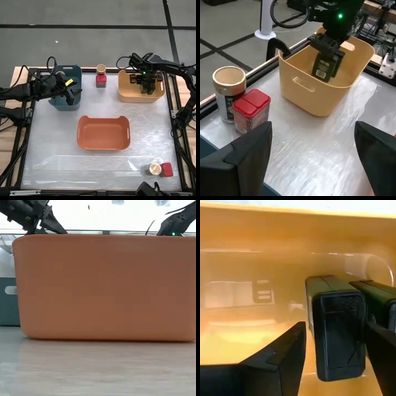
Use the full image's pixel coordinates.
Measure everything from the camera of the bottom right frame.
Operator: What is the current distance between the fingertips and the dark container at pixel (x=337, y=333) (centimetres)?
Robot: 0.5 cm.
